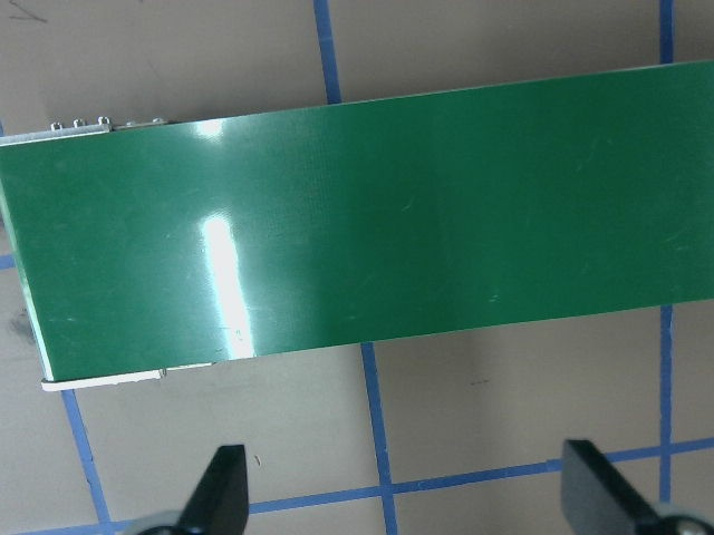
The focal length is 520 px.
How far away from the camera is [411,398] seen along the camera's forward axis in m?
0.420

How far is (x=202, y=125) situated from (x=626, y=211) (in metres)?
0.269

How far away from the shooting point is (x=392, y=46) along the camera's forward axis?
36.3cm

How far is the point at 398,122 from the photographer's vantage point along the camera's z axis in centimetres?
31.1

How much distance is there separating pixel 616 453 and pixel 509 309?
0.670ft

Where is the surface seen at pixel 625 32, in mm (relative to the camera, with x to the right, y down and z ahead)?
(187, -165, 366)

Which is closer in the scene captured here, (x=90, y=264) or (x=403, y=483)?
(x=90, y=264)

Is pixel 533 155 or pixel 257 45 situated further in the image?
pixel 257 45

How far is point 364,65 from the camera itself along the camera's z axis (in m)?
0.365

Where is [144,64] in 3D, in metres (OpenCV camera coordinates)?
(-0.153, -0.140, 0.360)

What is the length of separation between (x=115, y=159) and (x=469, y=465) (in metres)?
0.355

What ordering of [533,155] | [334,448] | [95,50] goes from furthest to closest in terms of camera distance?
[334,448]
[95,50]
[533,155]

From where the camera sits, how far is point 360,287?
1.085ft

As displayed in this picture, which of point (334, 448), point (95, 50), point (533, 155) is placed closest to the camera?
point (533, 155)

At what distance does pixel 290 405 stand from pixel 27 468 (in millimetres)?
225

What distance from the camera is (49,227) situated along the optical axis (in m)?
0.315

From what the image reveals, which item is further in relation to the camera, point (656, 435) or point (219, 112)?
point (656, 435)

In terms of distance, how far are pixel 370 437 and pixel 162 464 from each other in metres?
0.174

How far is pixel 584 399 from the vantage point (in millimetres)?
426

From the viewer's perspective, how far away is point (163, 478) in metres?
0.428

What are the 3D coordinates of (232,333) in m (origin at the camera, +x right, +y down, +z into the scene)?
(-0.084, 0.045, 0.333)

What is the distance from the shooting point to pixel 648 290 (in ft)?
1.115

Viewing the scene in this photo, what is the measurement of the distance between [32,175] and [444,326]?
10.59 inches
